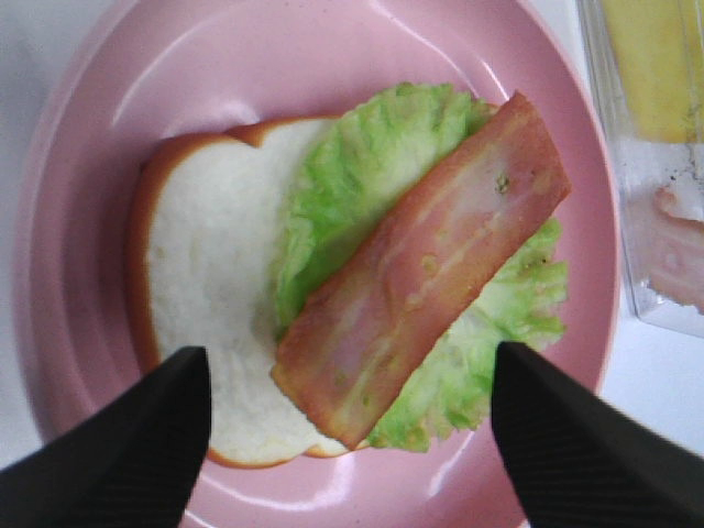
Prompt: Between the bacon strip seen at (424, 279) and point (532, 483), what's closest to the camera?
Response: The nearer one is point (532, 483).

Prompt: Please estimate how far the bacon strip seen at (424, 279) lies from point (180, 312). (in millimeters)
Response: They're about 72 mm apart.

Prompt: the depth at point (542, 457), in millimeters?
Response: 97 mm, roughly.

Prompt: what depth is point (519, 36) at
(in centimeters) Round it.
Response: About 19 cm from the camera.

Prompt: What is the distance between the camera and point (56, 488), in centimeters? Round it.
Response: 7 cm.

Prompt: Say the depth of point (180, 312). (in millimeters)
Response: 136 mm, roughly.

